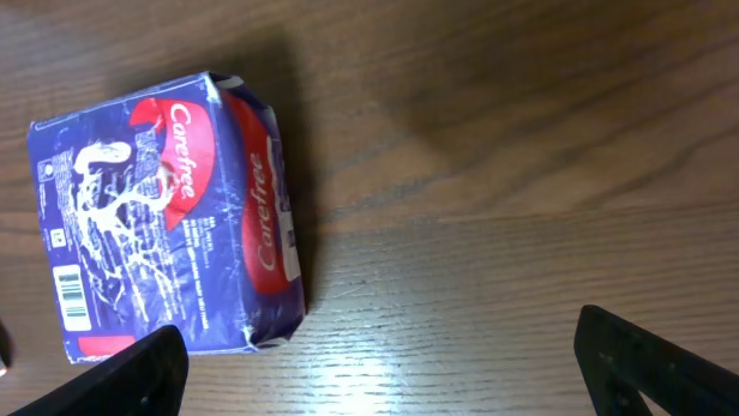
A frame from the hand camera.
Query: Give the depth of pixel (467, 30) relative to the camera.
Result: roughly 19.1 centimeters
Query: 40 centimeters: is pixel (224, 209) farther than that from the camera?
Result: no
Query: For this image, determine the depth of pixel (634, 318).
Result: roughly 17.8 centimeters
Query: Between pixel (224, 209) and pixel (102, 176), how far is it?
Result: roughly 6.2 centimeters
